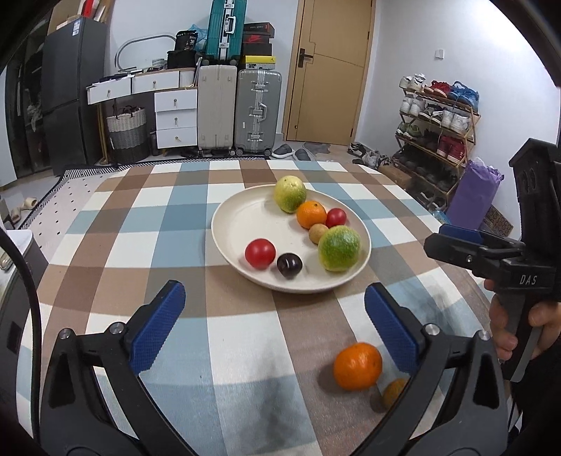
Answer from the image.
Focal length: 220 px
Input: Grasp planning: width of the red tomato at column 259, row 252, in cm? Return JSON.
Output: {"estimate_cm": 3.1}
